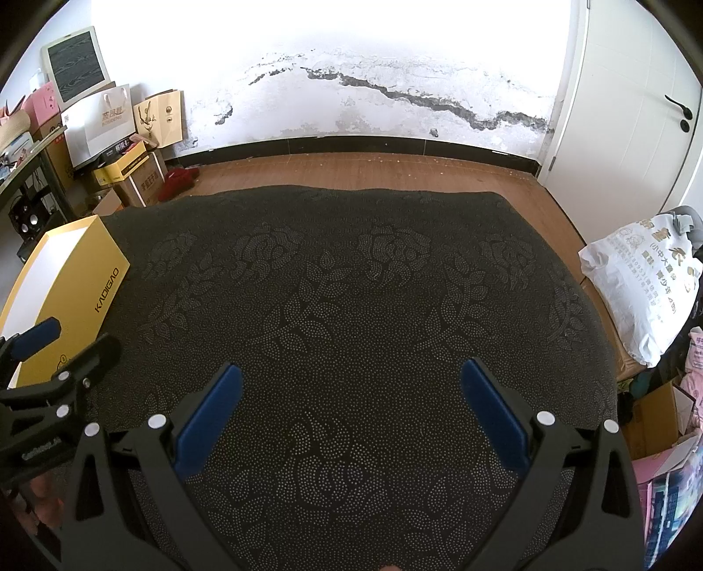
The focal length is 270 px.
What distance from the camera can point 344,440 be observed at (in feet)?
0.659

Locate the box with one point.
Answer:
(75, 281)

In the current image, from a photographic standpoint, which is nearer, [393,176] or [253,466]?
[253,466]

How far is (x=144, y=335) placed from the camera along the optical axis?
255mm

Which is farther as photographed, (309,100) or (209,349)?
(309,100)

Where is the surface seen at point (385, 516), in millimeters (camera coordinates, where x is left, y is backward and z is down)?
(-26, -158, 184)

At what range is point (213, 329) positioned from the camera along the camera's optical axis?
26.4 cm

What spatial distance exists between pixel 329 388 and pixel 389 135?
4.950 ft

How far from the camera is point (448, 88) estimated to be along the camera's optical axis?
110.0 centimetres

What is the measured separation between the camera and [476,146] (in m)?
1.349

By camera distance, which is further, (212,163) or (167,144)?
(212,163)

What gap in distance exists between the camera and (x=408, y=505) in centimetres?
16.3

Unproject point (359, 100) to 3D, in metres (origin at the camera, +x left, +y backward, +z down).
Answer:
(-0.037, -1.203, -1.017)

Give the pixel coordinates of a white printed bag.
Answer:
(646, 281)

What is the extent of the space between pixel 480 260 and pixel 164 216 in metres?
0.529

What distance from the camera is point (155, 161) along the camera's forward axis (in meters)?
1.125

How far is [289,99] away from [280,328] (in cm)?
144.1

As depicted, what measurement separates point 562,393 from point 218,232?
1.613 ft

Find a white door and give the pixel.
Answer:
(637, 110)

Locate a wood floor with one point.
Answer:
(374, 171)

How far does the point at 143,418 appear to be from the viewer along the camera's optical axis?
0.195 m
